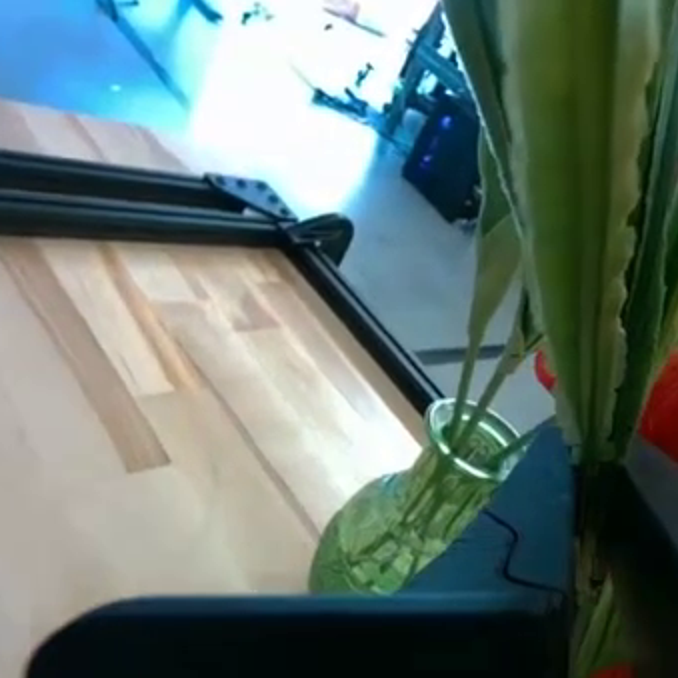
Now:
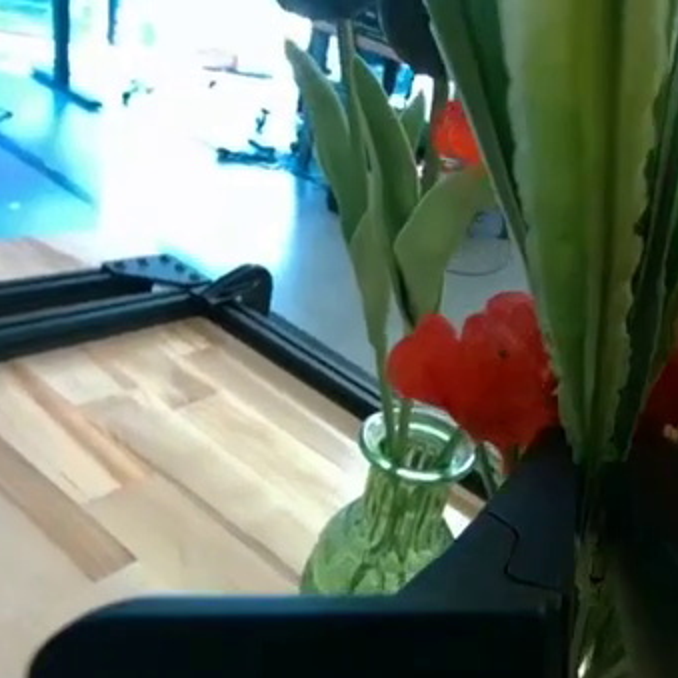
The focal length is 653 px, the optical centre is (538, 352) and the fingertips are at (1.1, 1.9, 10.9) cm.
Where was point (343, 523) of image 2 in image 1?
[380, 491]
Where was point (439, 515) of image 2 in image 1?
[474, 511]
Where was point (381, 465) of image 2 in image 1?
[440, 448]
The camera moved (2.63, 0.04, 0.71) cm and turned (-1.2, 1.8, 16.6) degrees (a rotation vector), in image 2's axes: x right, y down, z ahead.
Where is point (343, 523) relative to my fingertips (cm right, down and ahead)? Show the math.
Match in image 1: (380, 491)
Lens distortion: small
With the camera's turn undone = (380, 491) rotated by (1.2, -1.8, -16.6) degrees = (404, 520)
Disparity in x = 404 − 343 = 61 px
Pixels from centre = 404 − 538 = -134 px
Depth = (focal length × move right − pixels from centre × move ahead) ÷ disparity = (653 × 2.63 − (-134) × 0.71) ÷ 61 = (1717.39 − (-95.14)) ÷ 61 = 1812.53 ÷ 61 = 29.7 cm
Right of the camera = (x − centre x) × depth ÷ focal length = (343 − 538) × 29.7 ÷ 653 = -8.9 cm
Down from the camera = (y − centre y) × depth ÷ focal length = (523 − 352) × 29.7 ÷ 653 = 7.8 cm
From the fingertips = (right, down, depth) − fingertips = (-8.9, 7.8, 29.7) − (1.1, 1.9, 10.9) = (-10.0, 5.9, 18.8) cm
Would the fingertips close on that exact spot? no
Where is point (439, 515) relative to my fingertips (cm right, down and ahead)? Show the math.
Match in image 1: (474, 511)
Lens distortion: small
With the camera's turn undone = (474, 511) rotated by (1.2, -1.8, -16.6) degrees = (500, 512)
Disparity in x = 500 − 439 = 61 px
Pixels from centre = 500 − 538 = -38 px
Depth = (focal length × move right − pixels from centre × move ahead) ÷ disparity = (653 × 2.63 − (-38) × 0.71) ÷ 61 = (1717.39 − (-26.98)) ÷ 61 = 1744.37 ÷ 61 = 28.6 cm
Right of the camera = (x − centre x) × depth ÷ focal length = (439 − 538) × 28.6 ÷ 653 = -4.3 cm
Down from the camera = (y − centre y) × depth ÷ focal length = (515 − 352) × 28.6 ÷ 653 = 7.1 cm
From the fingertips = (right, down, depth) − fingertips = (-4.3, 7.1, 28.6) − (1.1, 1.9, 10.9) = (-5.4, 5.2, 17.7) cm
Would the fingertips close on that exact spot? no
